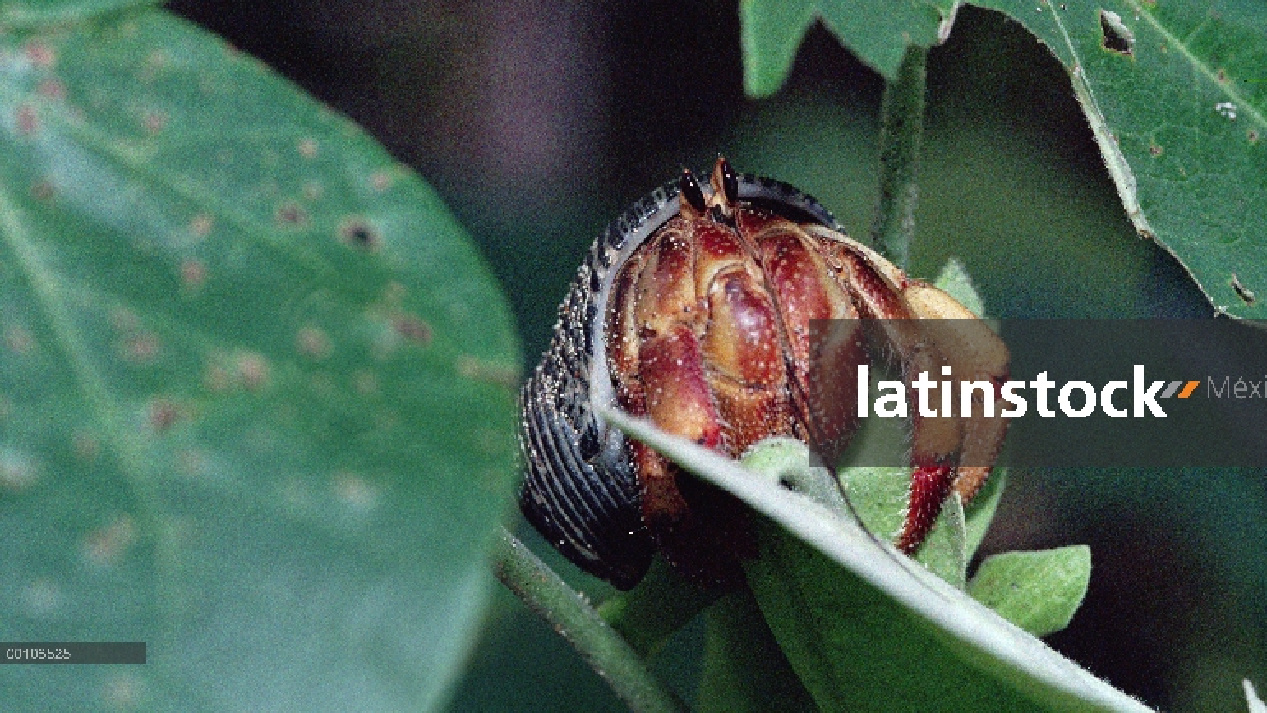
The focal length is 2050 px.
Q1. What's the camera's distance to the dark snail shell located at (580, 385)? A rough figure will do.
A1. Approx. 15 centimetres.

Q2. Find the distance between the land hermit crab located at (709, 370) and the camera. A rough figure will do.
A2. Approx. 15 centimetres.

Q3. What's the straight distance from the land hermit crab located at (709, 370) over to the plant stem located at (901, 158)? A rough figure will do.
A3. Approx. 2 centimetres.

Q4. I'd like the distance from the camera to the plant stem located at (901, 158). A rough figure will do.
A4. Approx. 15 centimetres.

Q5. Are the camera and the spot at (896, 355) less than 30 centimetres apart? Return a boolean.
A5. True

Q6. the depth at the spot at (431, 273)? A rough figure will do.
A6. Approx. 10 centimetres.

